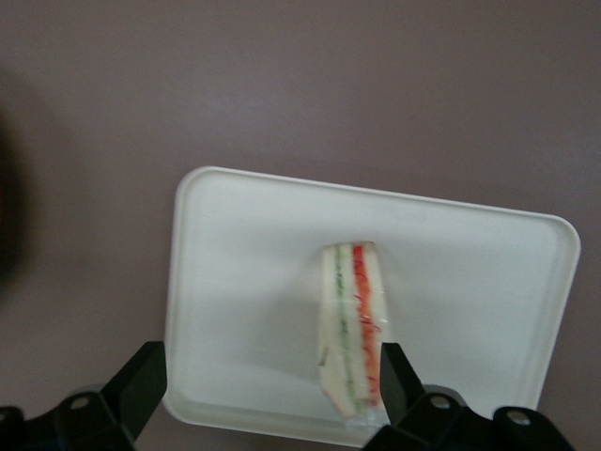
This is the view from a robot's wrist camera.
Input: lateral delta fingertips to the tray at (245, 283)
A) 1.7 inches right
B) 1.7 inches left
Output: B
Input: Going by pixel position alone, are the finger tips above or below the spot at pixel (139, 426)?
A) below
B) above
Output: B
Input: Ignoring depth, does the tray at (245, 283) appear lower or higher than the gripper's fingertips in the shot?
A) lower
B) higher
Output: B
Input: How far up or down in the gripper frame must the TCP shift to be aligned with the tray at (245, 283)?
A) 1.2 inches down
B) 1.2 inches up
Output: A
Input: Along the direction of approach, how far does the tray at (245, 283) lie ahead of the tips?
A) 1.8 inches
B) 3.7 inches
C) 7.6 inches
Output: C
